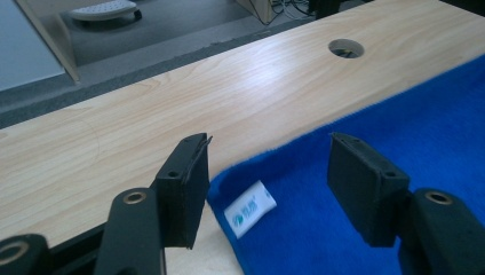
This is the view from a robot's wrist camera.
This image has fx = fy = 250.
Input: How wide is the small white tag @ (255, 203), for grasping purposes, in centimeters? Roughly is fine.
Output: 2
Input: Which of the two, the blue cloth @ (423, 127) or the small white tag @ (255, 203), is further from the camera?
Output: blue cloth
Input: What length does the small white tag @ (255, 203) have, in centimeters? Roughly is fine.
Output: 4
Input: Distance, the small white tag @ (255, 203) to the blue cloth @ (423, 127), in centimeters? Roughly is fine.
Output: 19
